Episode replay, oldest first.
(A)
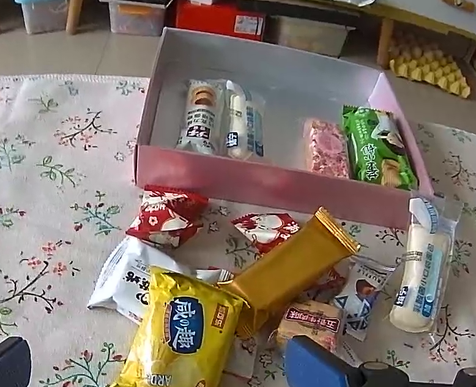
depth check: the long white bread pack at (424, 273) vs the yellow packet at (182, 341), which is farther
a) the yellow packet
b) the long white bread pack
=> b
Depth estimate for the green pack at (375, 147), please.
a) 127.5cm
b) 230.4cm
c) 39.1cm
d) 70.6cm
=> c
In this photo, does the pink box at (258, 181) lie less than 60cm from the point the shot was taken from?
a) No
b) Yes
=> b
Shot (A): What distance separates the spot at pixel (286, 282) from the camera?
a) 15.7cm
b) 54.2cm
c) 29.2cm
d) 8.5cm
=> c
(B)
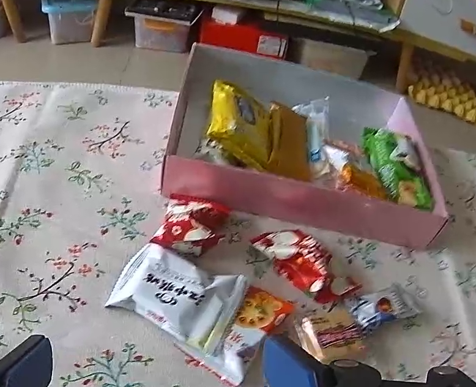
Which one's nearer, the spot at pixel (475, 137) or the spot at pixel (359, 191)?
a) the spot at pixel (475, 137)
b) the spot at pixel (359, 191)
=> b
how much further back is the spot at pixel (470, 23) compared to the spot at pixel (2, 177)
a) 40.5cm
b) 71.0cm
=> b
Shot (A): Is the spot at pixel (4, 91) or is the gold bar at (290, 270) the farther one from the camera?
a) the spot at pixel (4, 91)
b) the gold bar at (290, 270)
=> a
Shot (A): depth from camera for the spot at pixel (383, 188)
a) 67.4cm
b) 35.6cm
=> b
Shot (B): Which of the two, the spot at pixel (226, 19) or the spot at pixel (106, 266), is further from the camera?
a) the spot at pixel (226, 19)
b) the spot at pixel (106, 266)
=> a
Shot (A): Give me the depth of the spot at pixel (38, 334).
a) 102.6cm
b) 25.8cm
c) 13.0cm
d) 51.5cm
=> b
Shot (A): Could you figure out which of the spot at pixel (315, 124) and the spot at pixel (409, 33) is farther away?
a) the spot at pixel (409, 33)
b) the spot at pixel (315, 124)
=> a
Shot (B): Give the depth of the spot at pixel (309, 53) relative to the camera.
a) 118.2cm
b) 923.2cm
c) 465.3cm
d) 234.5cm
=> a
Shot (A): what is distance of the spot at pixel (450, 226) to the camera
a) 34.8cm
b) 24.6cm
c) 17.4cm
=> a
